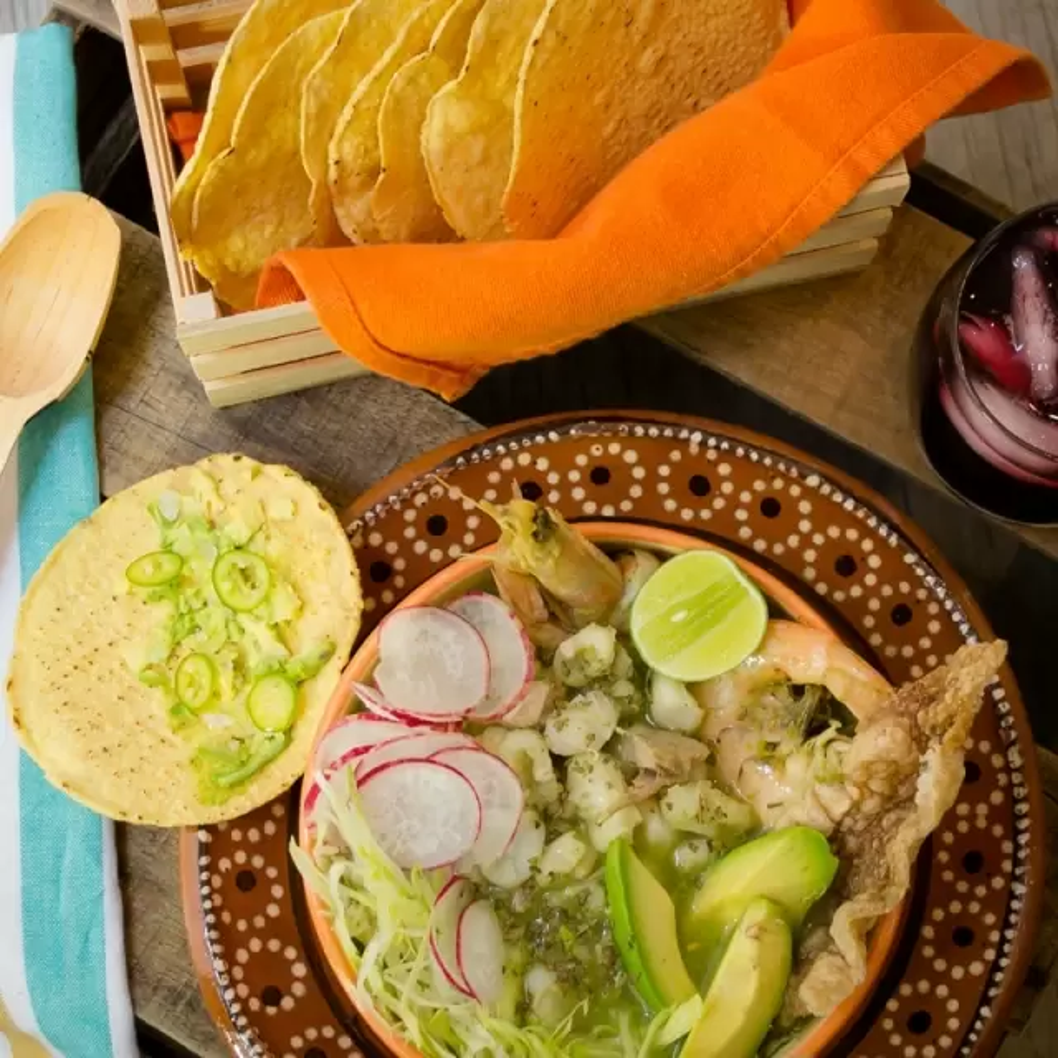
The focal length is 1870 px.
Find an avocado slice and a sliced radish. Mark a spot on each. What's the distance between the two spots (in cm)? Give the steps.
Avocado slice: pixel (645, 929), depth ≈ 60.4 cm
Sliced radish: pixel (500, 652), depth ≈ 64.1 cm
Offset across the image ≈ 10.0 cm
Depth offset = 64.1 - 60.4 = 3.7 cm
Straight-line distance = √(offset across the image² + depth offset²) = √(10.0² + 3.7²) = 10.7 cm
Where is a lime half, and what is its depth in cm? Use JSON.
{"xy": [698, 617], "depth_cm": 63.7}
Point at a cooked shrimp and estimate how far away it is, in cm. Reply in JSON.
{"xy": [794, 668], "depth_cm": 62.1}
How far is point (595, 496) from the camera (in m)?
0.68
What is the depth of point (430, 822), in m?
0.62
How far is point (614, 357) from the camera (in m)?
0.88
